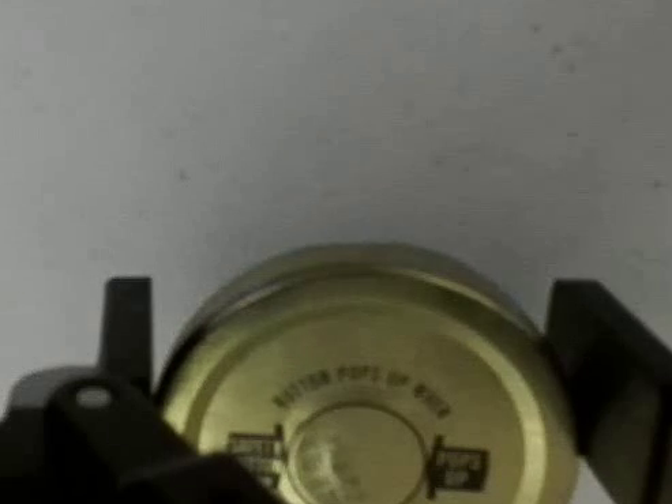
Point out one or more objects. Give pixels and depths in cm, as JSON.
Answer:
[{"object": "yellow-gold lid", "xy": [365, 365], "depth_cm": 15.4}]

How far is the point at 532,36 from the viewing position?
18.2 cm

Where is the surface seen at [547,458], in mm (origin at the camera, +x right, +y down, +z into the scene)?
(31, 31, 158)

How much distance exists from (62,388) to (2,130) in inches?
3.05

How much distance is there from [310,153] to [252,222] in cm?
1.7

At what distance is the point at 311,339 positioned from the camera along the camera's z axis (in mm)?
153

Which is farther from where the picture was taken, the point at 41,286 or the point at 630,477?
the point at 41,286

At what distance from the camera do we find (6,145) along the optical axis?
0.590 ft

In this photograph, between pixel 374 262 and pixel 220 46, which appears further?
pixel 220 46

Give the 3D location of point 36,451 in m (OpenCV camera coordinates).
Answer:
(-0.035, 0.024, 0.114)

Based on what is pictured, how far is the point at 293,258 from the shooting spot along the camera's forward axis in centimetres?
16.0

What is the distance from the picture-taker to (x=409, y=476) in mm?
157

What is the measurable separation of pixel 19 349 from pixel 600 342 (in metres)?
0.105

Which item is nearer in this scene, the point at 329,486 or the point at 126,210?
the point at 329,486

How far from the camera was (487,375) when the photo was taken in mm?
156

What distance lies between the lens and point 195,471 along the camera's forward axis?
0.099 m

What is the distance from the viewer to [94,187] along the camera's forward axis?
0.598 ft
